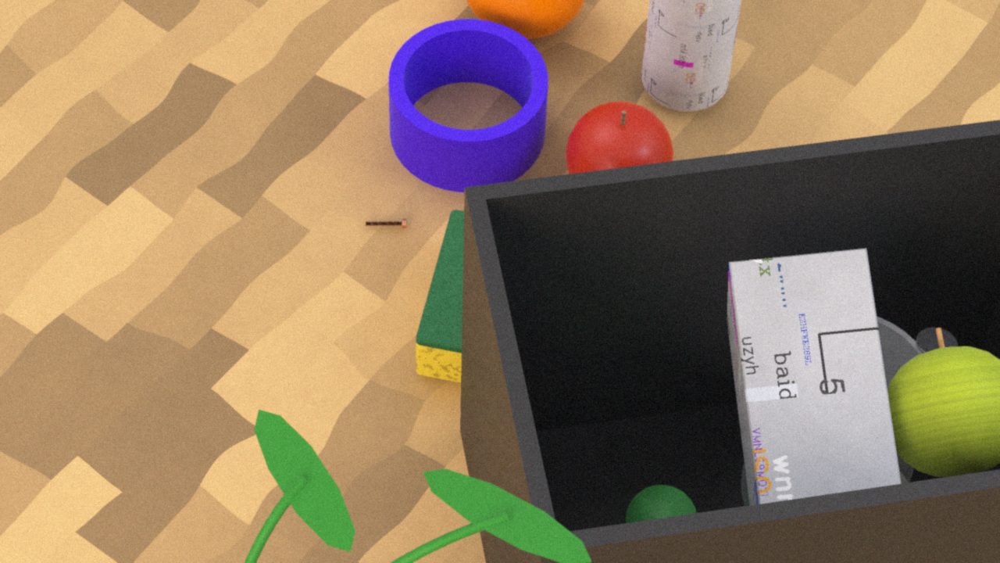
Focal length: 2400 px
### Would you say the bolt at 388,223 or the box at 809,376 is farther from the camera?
Farther: the bolt

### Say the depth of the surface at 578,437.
Roughly 1.32 m from the viewpoint.

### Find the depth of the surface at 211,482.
Looks like 1.30 m.

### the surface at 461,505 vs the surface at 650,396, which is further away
The surface at 650,396 lies farther out.

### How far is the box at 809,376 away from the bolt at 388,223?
About 0.35 m apart.

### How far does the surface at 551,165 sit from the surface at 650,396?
I'd say 0.19 m.

